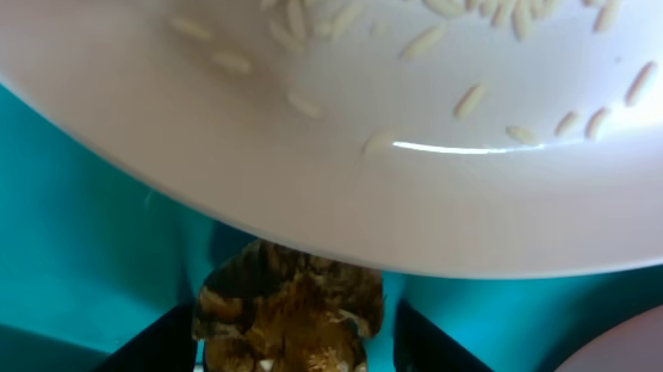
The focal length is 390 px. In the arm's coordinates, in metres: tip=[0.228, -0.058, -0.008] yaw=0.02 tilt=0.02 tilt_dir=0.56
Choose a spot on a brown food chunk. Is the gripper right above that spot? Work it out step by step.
Brown food chunk: at (290, 323)
Going straight down, the gripper lands at: (293, 320)
Gap right in the image ≈ -0.001 m
Gap up in the image ≈ 0.015 m
Image right, in the arm's axes = (cos(yaw), sin(yaw)) = (cos(0.02), sin(0.02)) = (1.000, 0.020)
Image up, in the arm's axes = (-sin(yaw), cos(yaw)) = (-0.020, 1.000)
Move = gap right · image right + gap up · image up = -0.001 · (1.000, 0.020) + 0.015 · (-0.020, 1.000) = (-0.001, 0.015) m
Target = tip + move = (0.228, -0.058) + (-0.001, 0.015) = (0.227, -0.043) m
Length of the move = √((-0.001)² + 0.015²) = 0.015 m
Lined up (within 0.02 m)? 0.015 < 0.02, so yes
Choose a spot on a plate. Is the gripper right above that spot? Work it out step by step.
Plate: at (392, 187)
Going straight down, the gripper lands at: (293, 320)
Gap right in the image ≈ 0.017 m
Gap up in the image ≈ 0.043 m
Image right, in the arm's axes = (cos(yaw), sin(yaw)) = (cos(0.02), sin(0.02)) = (1.000, 0.020)
Image up, in the arm's axes = (-sin(yaw), cos(yaw)) = (-0.020, 1.000)
Move = gap right · image right + gap up · image up = 0.017 · (1.000, 0.020) + 0.043 · (-0.020, 1.000) = (0.016, 0.043) m
Target = tip + move = (0.228, -0.058) + (0.016, 0.043) = (0.244, -0.015) m
Length of the move = √(0.016² + 0.043²) = 0.046 m
Lined up (within 0.02 m)? 0.046 ≥ 0.02, so no
